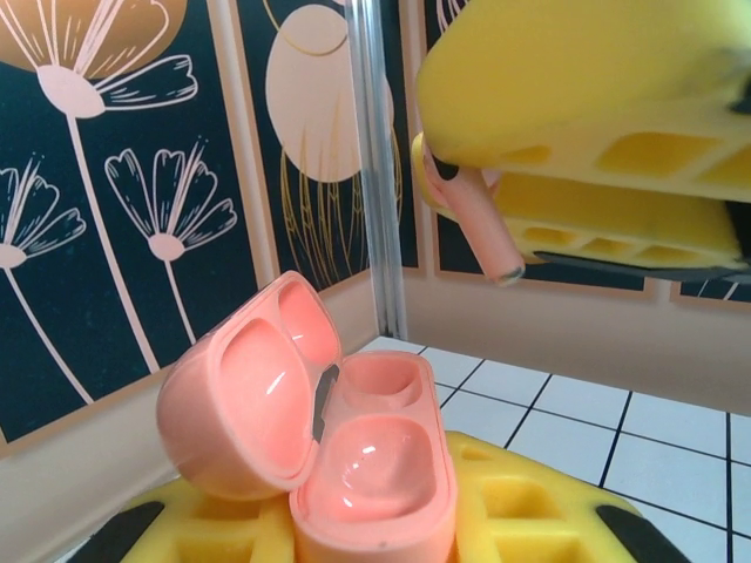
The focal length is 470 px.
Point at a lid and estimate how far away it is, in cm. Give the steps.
Position in the image: (252, 399)
Edges: (209, 333), (312, 463)
Size in the image = sqrt((312 - 209)^2 + (463 - 333)^2) = 166 px
Physical size: about 2.3 cm
Depth = focal length * physical size / size in the image = 470 * 2.3 / 166 = 6.5 cm
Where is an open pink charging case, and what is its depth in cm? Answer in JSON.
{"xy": [352, 463], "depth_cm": 6.9}
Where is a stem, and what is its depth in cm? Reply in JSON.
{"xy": [493, 252], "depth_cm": 6.7}
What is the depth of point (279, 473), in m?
0.060
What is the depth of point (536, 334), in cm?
72.5
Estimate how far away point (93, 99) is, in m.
0.442
